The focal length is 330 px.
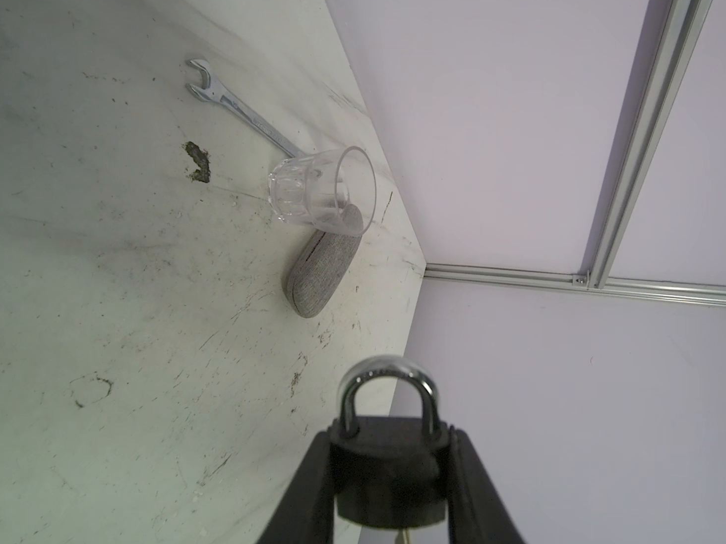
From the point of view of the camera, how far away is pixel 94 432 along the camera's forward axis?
0.242m

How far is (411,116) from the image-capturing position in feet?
1.732

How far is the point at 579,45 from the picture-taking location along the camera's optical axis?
0.369 metres

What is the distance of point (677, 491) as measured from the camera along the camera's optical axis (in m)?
0.523

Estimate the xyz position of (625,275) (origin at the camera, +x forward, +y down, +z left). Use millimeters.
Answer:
(654, 6, -551)

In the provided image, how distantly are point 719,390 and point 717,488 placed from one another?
6.07 inches

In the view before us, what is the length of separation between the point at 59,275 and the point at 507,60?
19.26 inches

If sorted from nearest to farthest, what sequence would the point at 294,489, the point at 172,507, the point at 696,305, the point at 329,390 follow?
the point at 294,489 < the point at 172,507 < the point at 329,390 < the point at 696,305

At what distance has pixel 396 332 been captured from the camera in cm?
70.0

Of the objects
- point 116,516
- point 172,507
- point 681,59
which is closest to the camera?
point 116,516

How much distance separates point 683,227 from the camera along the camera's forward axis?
0.511 meters

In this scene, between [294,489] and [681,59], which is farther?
[681,59]

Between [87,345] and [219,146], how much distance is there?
17.1 cm

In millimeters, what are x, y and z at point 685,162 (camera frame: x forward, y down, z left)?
(423, -143, -449)

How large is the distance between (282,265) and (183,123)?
0.158m

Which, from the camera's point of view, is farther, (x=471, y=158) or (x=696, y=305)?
(x=696, y=305)

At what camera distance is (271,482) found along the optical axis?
39.8cm

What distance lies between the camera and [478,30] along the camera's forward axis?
395mm

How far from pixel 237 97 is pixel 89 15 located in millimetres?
110

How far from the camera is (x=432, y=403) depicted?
9.0cm

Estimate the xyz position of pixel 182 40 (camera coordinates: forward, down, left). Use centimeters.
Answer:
(26.8, -16.7, 13.8)

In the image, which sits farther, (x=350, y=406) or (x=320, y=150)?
(x=320, y=150)

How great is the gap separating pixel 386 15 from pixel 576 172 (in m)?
0.365
